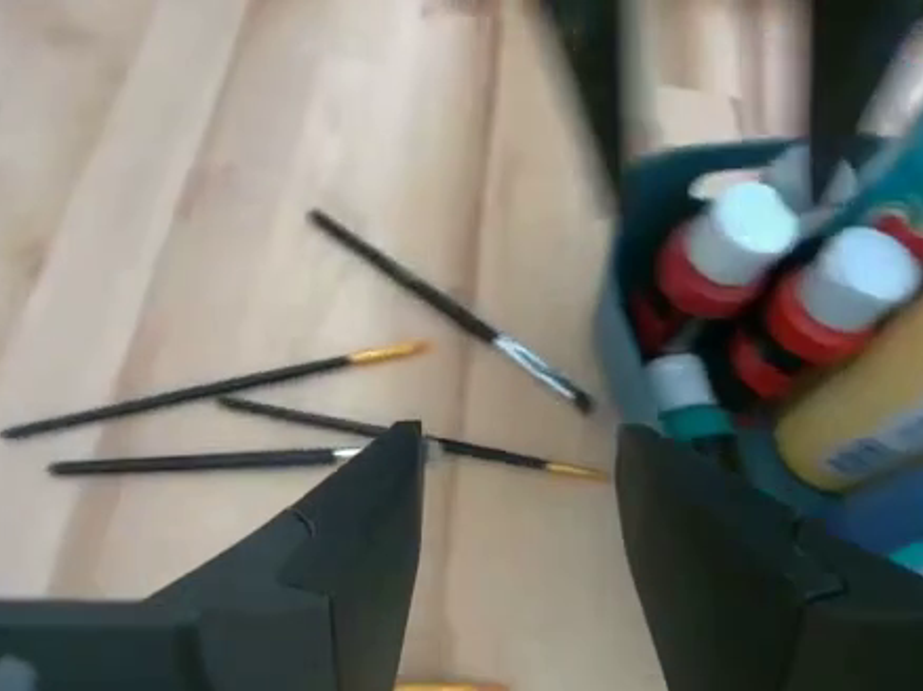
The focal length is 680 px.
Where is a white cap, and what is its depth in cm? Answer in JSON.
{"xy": [862, 274], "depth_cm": 20.5}
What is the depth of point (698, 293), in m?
0.226
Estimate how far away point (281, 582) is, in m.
0.060
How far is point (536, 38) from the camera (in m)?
0.383
